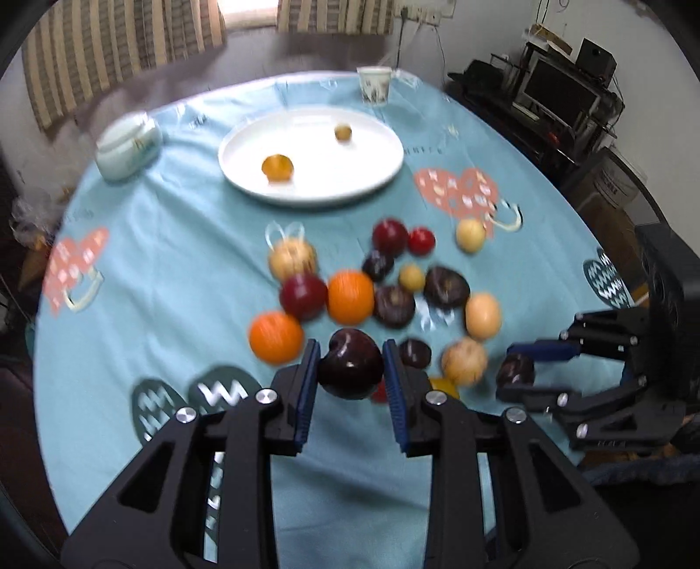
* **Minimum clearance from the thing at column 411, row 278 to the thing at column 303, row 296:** 0.072 meters
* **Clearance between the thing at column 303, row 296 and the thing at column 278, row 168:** 0.153 meters
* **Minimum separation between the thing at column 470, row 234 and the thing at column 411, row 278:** 0.071 meters
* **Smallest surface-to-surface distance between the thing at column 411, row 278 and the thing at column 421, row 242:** 0.023 meters
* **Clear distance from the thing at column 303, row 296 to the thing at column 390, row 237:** 0.071 meters
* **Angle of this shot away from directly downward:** 29°
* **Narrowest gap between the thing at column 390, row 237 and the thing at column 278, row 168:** 0.130 meters
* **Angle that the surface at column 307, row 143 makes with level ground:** 1°
